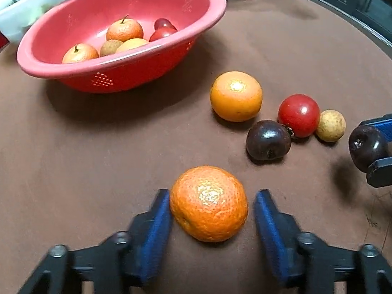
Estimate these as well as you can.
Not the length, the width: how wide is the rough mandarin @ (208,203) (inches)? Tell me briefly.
From the image, the width of the rough mandarin @ (208,203) is estimated at 1.5 inches.
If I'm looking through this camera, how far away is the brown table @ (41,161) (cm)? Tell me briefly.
The brown table @ (41,161) lies at roughly 13.2 centimetres from the camera.
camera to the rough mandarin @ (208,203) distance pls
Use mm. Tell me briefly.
Seen from the camera, the rough mandarin @ (208,203) lies at a depth of 96 millimetres.
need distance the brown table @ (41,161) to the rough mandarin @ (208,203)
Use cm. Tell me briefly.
Going straight from the brown table @ (41,161) to the rough mandarin @ (208,203) covers 13.6 centimetres.
